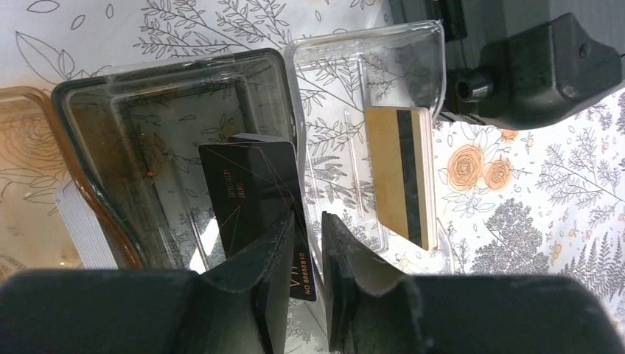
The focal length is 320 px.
Determine the axial distance between the fingertips and the card at pixel (250, 169).

about 0.006 m

Is the card at pixel (250, 169) on the gripper's right or left side?

left

